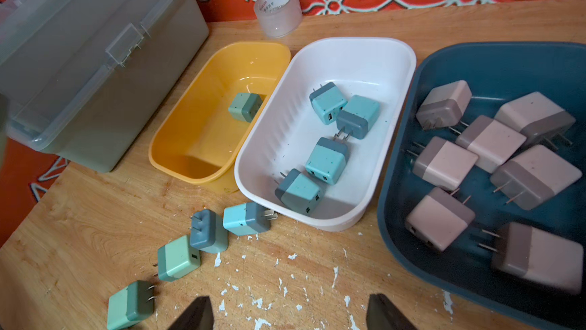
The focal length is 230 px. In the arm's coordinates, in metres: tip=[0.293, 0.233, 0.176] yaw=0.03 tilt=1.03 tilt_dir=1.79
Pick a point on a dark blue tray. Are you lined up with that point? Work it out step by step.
Dark blue tray: pixel (496, 58)
Spot straight below the gripper: (337, 318)
Error right in the image ≈ 0.201 m
Error up in the image ≈ 0.226 m
Image right, in the arm's axes = (cos(yaw), sin(yaw)) = (cos(0.03), sin(0.03)) = (1.000, 0.030)
Image up, in the arm's axes = (-sin(yaw), cos(yaw)) = (-0.030, 1.000)
Move = error right × image right + error up × image up = 0.201 × (1.000, 0.030) + 0.226 × (-0.030, 1.000) = (0.194, 0.232) m
Goal = tip + move = (0.293, 0.233) + (0.194, 0.232) = (0.487, 0.465) m
Length of the move = √(0.194² + 0.232²) = 0.302 m
Lined up (within 0.02 m)? 0.302 ≥ 0.02, so no
